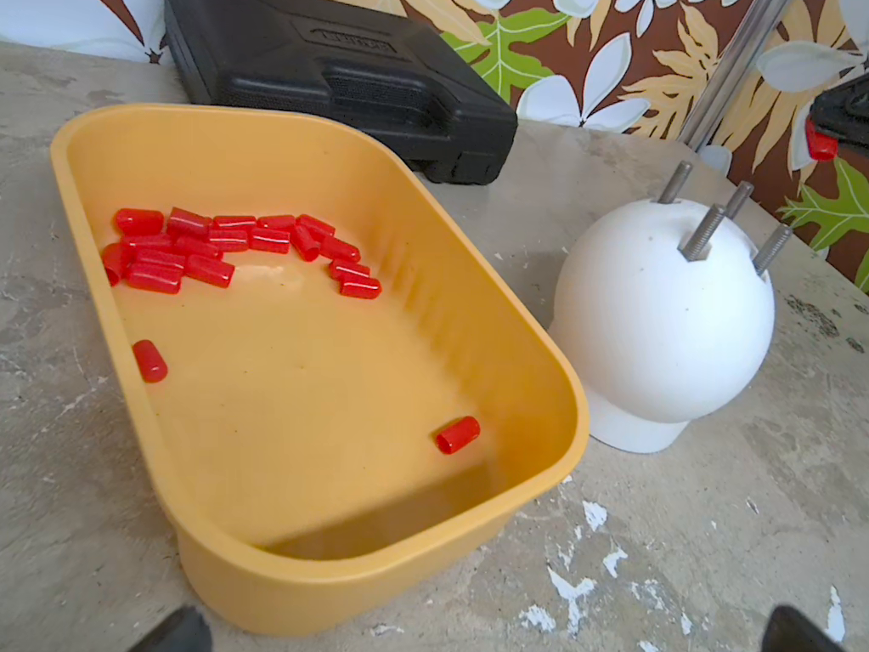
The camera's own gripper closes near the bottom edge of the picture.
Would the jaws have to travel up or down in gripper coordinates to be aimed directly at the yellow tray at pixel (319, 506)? Down
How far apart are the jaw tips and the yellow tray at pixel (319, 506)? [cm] 15.6 cm
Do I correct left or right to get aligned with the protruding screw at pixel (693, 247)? Right
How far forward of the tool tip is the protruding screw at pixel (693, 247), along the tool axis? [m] 0.198 m
